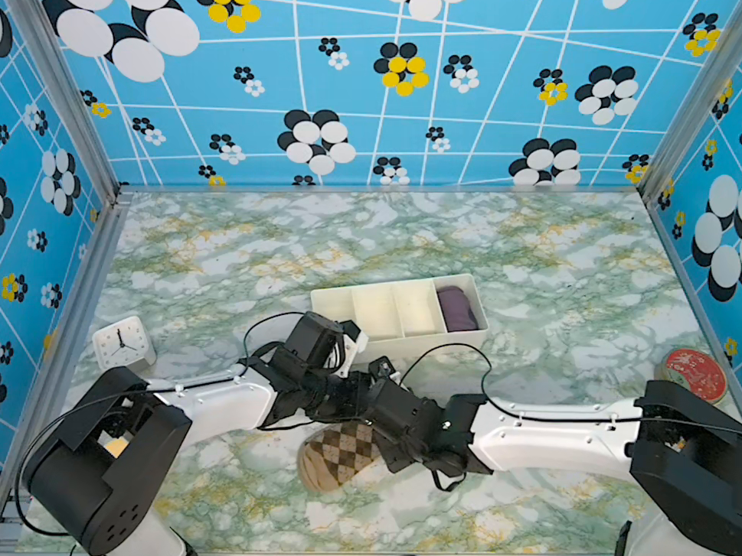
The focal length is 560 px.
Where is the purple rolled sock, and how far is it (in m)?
(456, 309), 0.970 m
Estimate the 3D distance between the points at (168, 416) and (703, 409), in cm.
45.4
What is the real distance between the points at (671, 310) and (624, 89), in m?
0.425
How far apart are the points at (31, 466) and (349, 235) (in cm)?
75.8
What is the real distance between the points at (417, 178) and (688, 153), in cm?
54.2
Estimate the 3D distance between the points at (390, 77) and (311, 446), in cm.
66.5
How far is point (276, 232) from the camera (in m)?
1.152
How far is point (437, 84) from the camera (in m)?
1.073
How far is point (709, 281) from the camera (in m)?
1.068
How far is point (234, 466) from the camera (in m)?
0.863
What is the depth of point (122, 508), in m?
0.451
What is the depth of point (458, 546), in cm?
79.0
